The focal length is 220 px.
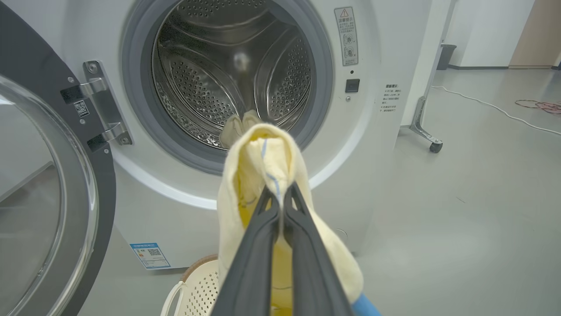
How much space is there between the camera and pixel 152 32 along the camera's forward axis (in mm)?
294

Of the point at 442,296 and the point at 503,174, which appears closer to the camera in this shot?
the point at 442,296

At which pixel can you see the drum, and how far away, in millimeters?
(210, 79), 454 millimeters

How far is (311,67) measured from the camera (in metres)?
0.351

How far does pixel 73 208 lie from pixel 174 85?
266 mm

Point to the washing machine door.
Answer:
[30,61]

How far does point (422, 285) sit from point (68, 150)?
0.757 metres

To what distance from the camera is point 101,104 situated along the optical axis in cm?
32.3

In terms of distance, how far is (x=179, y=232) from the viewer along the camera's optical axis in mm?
489

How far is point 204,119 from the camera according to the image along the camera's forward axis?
47.2 centimetres

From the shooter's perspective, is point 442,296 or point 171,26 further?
point 442,296

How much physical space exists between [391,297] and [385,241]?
160 millimetres

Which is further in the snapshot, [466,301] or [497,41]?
[497,41]

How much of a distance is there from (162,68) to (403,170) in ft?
3.110

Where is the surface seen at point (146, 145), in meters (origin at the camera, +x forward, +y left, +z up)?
(0.378, 0.240, 0.013)

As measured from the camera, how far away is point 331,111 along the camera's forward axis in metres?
0.385

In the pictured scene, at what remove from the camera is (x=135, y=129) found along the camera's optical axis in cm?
36.0

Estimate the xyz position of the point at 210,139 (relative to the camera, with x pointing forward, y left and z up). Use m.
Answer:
(0.475, 0.158, 0.030)

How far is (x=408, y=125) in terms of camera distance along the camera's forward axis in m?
1.244
